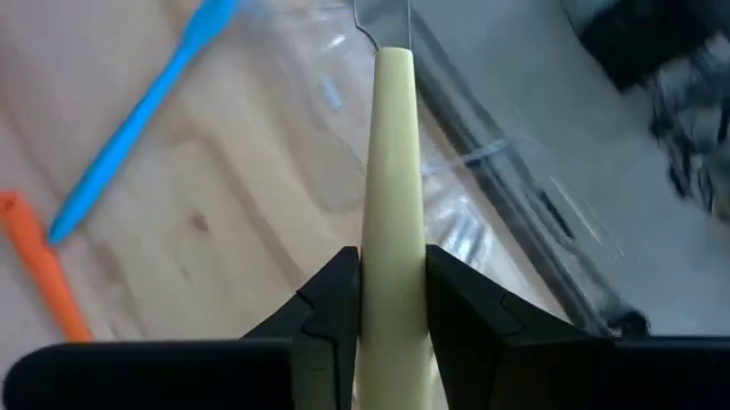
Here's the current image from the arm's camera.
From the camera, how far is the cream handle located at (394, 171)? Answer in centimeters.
approx. 10.7 cm

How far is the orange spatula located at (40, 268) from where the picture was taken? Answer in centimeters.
approx. 24.5 cm

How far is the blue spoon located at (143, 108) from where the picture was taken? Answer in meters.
approx. 0.289 m

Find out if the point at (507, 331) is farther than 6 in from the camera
no

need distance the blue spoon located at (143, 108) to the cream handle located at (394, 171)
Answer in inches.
approx. 10.5 in

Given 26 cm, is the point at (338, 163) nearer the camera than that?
no

